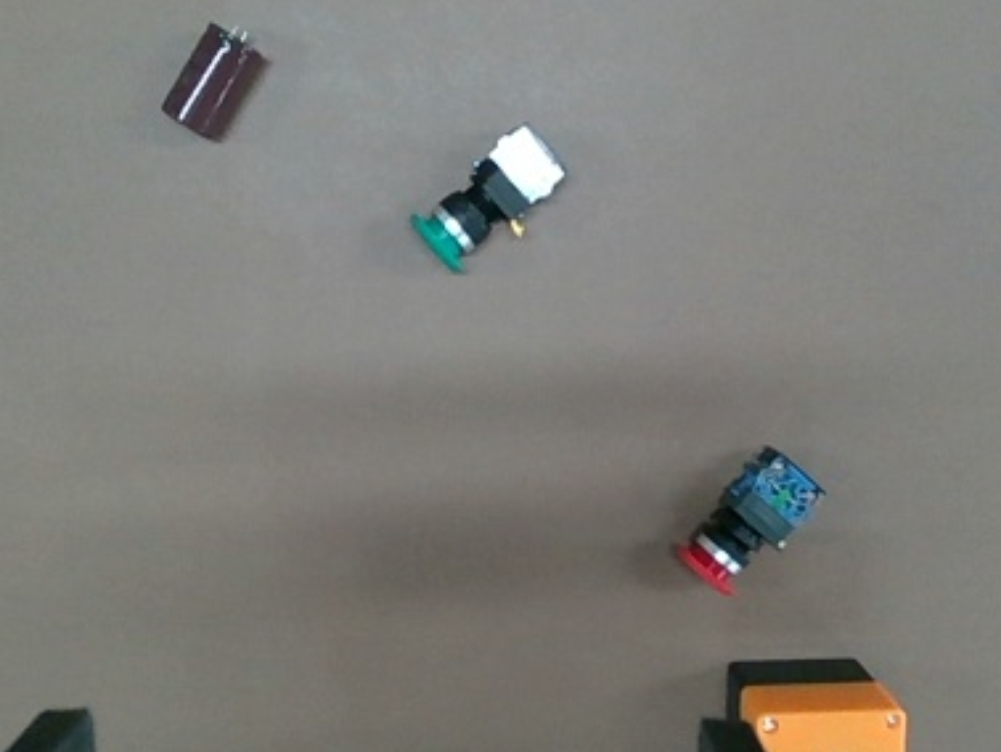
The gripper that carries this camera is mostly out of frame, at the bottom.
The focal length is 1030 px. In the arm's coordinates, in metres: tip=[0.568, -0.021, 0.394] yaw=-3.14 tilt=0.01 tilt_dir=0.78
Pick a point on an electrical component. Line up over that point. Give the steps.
Electrical component: pixel (523, 170)
Spot straight below the gripper: (448, 390)
Offset right in the image: about 0.039 m
Offset up in the image: about 0.115 m
Image right, in the arm's axes = (cos(yaw), sin(yaw)) = (cos(-3.14), sin(-3.14)) = (-1.000, -0.002)
Image up, in the arm's axes = (-sin(yaw), cos(yaw)) = (0.002, -1.000)
Move = offset right * image right + offset up * image up = 0.039 * (-1.000, -0.002) + 0.115 * (0.002, -1.000) = (-0.039, -0.115) m
Target = tip + move = (0.568, -0.021) + (-0.039, -0.115) = (0.529, -0.136) m
Length of the move = sqrt((-0.039)^2 + (-0.115)^2) = 0.121 m
Already lined up (within 0.02 m)? 0.121 >= 0.02, so no
